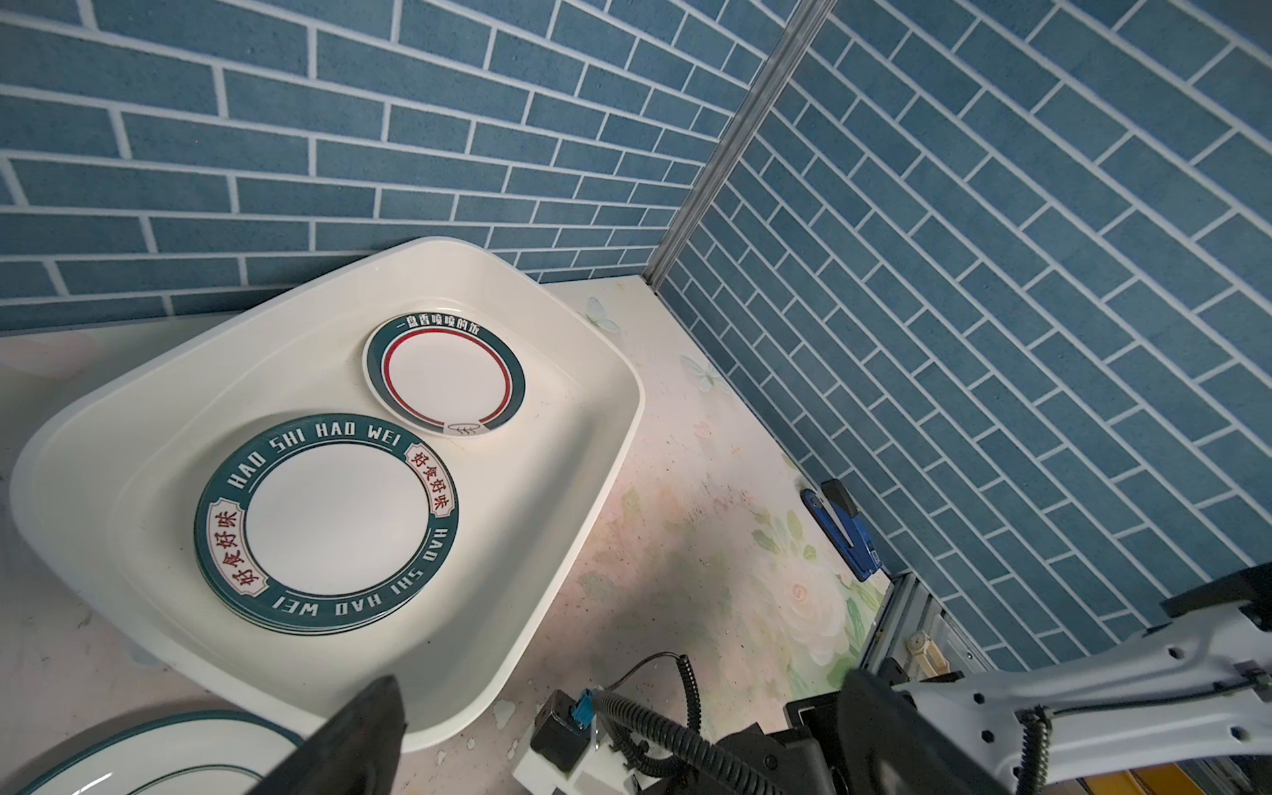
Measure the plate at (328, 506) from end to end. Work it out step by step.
Real size ≈ 17.8 cm
Endpoints: (294, 420), (358, 626)
Apparent size = √((358 − 294)² + (626 − 420)²) = 216 px
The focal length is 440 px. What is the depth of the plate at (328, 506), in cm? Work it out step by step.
Distance = focal length × real size ÷ apparent size = 440 × 17.8 ÷ 216 = 36.3 cm
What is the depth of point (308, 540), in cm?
35.7
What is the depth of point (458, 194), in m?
0.54
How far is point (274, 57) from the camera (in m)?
0.35
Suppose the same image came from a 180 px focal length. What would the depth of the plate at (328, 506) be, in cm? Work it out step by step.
Distance = focal length × real size ÷ apparent size = 180 × 17.8 ÷ 216 = 14.8 cm
